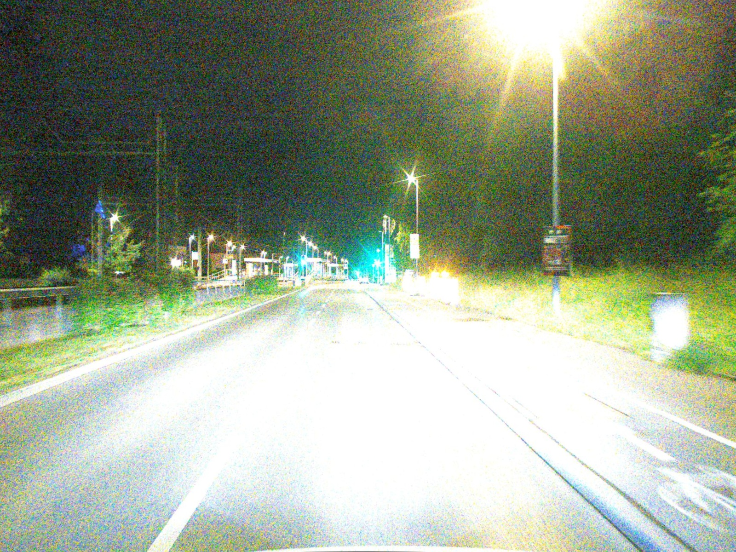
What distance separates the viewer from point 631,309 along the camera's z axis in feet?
58.2

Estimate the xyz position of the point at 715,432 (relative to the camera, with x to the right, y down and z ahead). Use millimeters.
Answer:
(3174, 1362, 6824)

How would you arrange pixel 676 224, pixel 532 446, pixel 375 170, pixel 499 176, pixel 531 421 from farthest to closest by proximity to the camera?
1. pixel 375 170
2. pixel 499 176
3. pixel 676 224
4. pixel 531 421
5. pixel 532 446

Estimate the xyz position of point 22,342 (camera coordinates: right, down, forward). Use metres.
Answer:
(-6.10, 1.12, 13.05)

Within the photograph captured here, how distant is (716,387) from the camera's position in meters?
9.27

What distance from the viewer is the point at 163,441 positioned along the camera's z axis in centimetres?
670

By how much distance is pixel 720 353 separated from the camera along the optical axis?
10.8 meters

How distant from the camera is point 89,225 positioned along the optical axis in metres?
56.1

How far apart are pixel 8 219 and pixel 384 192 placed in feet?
109

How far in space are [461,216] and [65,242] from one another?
35.9 m

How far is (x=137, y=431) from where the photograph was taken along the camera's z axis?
7.12 m

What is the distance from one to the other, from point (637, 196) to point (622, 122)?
63.8 feet

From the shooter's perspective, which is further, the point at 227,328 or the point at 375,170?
the point at 375,170

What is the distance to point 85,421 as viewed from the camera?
24.7 ft

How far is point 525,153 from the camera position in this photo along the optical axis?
44790mm

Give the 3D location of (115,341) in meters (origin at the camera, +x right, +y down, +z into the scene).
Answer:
(-4.83, 1.20, 14.16)

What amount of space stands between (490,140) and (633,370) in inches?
1698

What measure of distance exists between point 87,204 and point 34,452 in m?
56.7

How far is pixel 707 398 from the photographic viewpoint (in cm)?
855

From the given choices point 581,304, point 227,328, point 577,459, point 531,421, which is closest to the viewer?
point 577,459

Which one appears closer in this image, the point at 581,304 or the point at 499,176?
the point at 581,304

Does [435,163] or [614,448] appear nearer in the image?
[614,448]

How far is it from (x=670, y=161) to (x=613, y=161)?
3.36m
